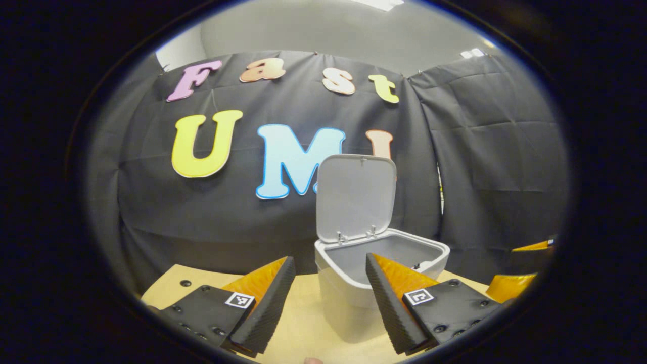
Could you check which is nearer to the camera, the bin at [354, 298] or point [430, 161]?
bin at [354, 298]
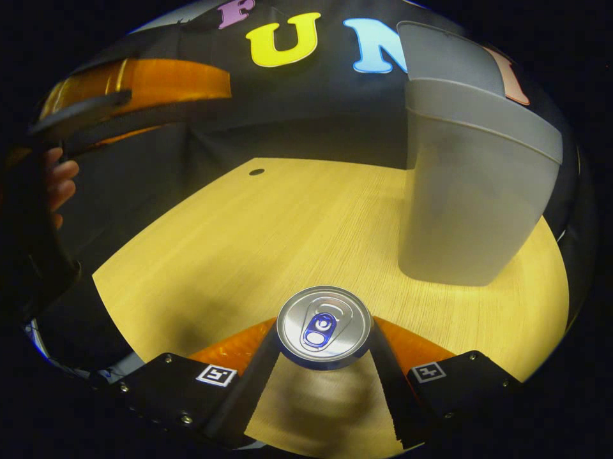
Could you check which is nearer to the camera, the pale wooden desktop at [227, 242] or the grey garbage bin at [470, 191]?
grey garbage bin
